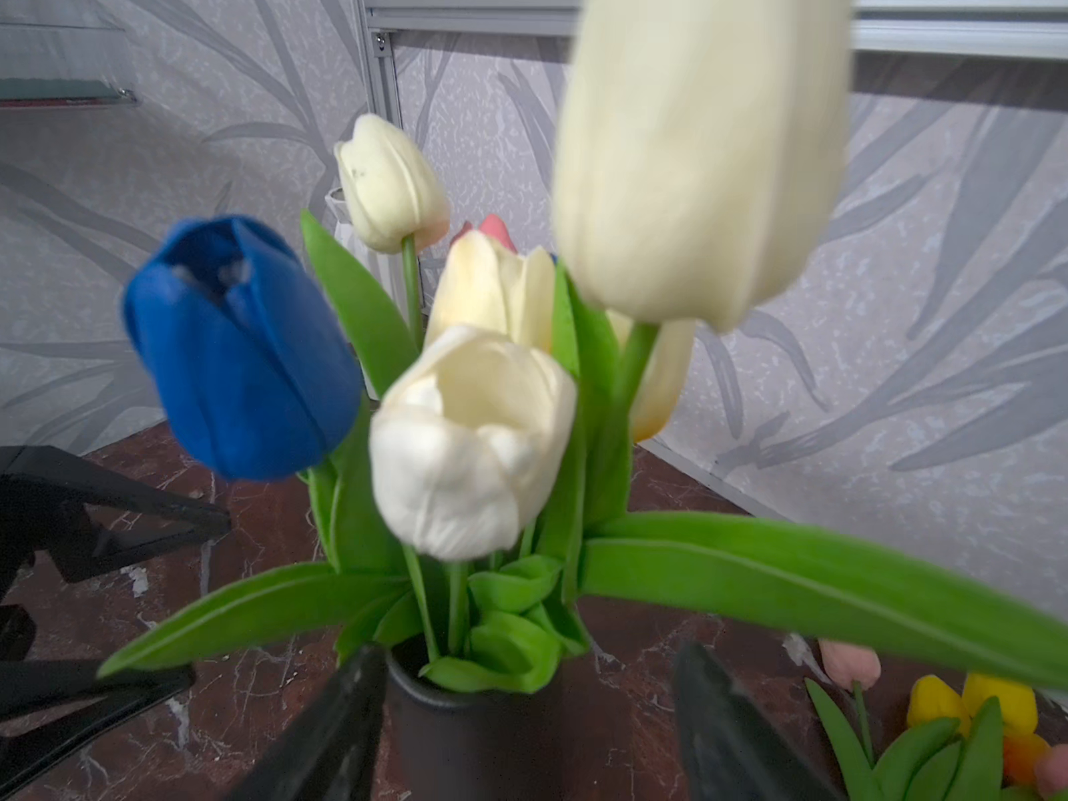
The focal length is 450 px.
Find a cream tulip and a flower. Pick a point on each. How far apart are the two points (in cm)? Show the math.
Cream tulip: pixel (396, 195), depth ≈ 15.3 cm
Flower: pixel (471, 424), depth ≈ 6.8 cm
Offset across the image ≈ 7.8 cm
Depth offset = 15.3 - 6.8 = 8.5 cm
Distance = √(offset across the image² + depth offset²) = √(7.8² + 8.5²) = 11.5 cm
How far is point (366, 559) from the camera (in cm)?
13.4
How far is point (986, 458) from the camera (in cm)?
35.4
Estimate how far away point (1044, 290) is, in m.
0.297
